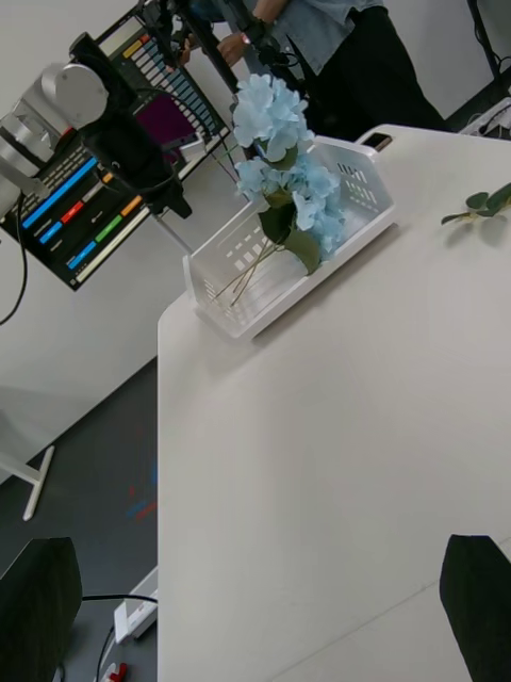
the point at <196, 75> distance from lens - 81.0 inches
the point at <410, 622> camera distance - 12.4 inches
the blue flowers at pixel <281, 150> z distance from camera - 22.7 inches
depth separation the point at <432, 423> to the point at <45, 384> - 92.8 inches
